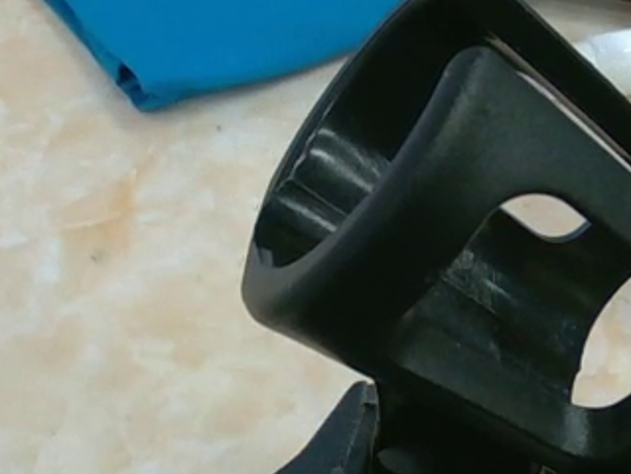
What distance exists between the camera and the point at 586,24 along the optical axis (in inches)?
18.05

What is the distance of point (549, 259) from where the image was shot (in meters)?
0.096

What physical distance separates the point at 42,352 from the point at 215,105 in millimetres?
147

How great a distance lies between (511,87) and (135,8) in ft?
1.258

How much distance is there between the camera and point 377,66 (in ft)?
0.290

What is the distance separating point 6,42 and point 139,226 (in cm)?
14.5

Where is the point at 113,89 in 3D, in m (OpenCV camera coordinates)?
(-0.091, -0.068, 0.426)

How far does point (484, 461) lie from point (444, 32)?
0.053 metres

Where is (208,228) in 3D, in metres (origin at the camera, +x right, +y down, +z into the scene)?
(-0.042, -0.003, 0.366)

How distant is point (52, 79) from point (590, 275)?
37.7cm

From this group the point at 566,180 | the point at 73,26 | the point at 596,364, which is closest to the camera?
the point at 566,180

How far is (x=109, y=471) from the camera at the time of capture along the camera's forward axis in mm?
293

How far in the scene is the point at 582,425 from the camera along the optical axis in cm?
9.4

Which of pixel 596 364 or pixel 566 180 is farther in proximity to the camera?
pixel 596 364

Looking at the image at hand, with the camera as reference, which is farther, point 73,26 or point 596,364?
point 73,26

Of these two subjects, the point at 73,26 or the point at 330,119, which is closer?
the point at 330,119

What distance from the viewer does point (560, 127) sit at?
7.4 centimetres

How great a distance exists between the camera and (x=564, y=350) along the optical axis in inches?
3.80

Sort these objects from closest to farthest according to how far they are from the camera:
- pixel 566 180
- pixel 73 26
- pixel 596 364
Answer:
1. pixel 566 180
2. pixel 596 364
3. pixel 73 26

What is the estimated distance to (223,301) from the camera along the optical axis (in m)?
0.339

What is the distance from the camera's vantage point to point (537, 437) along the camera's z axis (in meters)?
0.090

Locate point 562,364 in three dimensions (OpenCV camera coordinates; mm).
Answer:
(29, 15, 96)
